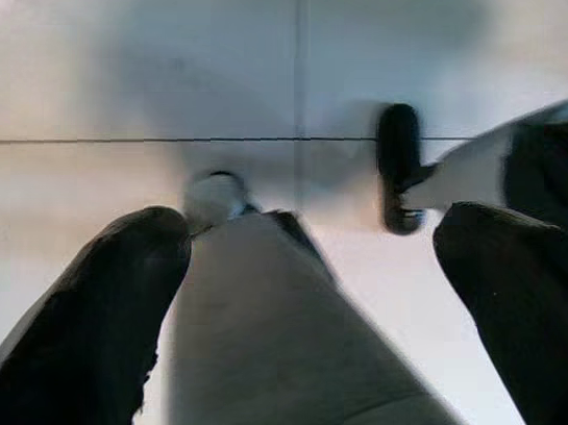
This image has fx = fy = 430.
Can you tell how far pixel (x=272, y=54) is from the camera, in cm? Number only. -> 56.1
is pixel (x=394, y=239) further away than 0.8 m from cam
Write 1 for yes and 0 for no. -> 0
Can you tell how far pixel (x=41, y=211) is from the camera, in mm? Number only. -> 547
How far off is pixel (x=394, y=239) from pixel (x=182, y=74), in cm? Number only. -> 38.2
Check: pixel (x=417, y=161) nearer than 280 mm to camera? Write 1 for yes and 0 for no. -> 0
